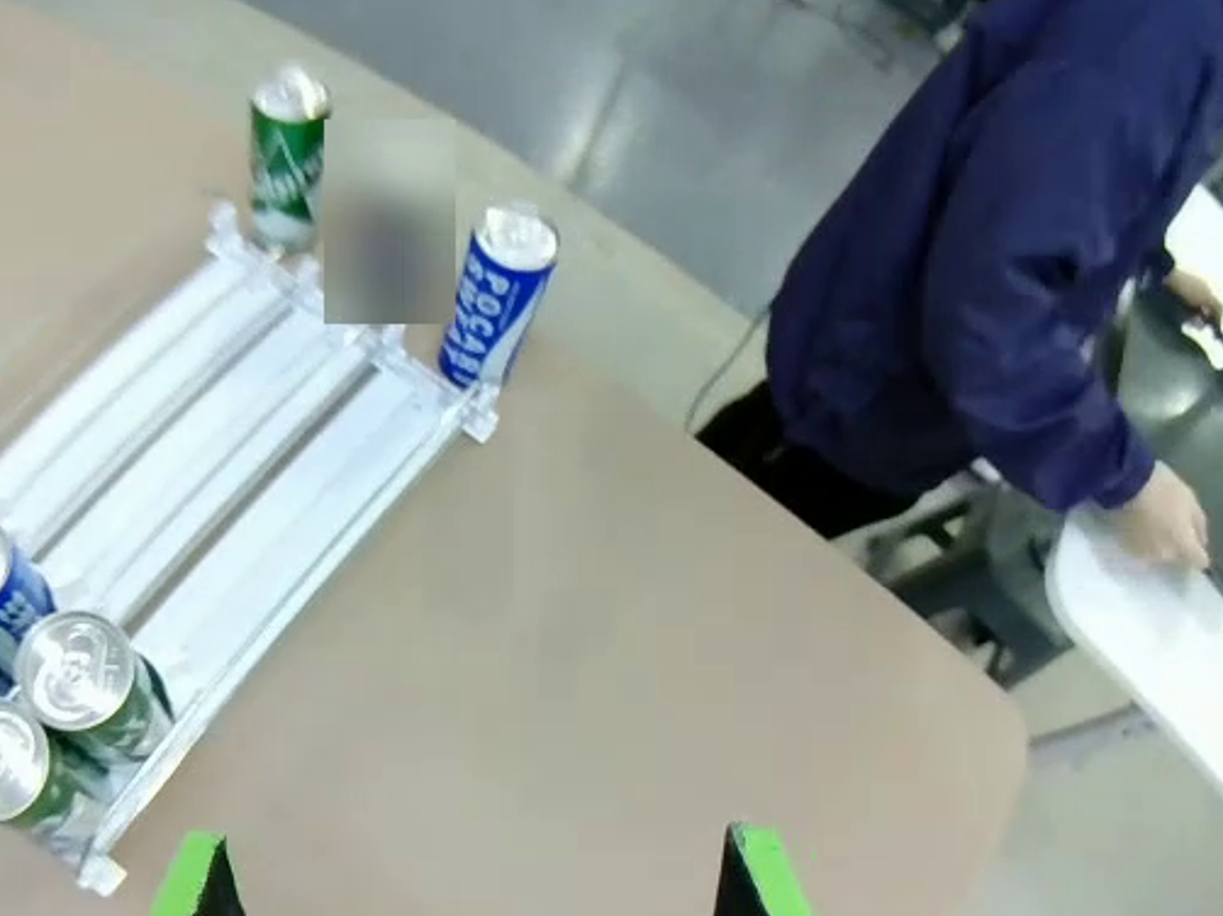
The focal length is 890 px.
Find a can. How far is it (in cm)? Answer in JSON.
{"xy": [512, 254], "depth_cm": 47.3}
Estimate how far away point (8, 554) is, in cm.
34.6
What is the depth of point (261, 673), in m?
0.491
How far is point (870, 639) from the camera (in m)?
0.587
